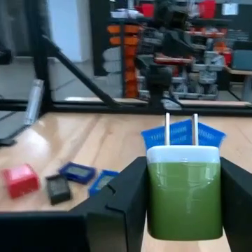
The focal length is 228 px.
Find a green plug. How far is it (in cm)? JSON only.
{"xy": [183, 196], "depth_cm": 8.4}
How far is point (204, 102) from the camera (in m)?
0.853
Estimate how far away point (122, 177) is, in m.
0.081
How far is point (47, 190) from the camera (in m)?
0.366
